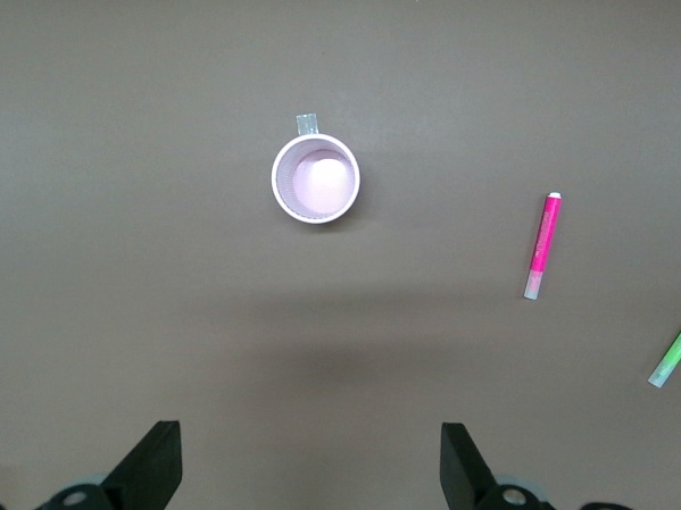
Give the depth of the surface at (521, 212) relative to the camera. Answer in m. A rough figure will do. about 0.54 m
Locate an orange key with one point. no orange key visible
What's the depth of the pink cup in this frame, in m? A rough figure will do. about 0.53 m
